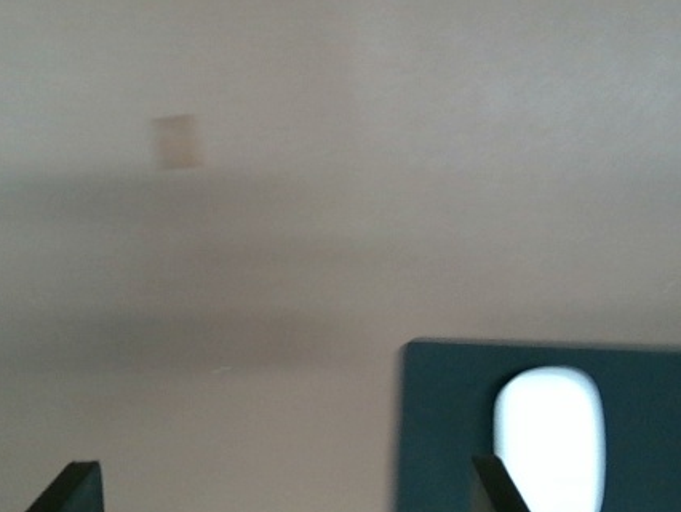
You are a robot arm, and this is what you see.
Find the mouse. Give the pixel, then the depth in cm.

(549,445), 37 centimeters

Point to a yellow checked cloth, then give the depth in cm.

yellow checked cloth not found

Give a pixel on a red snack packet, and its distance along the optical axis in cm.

not in view

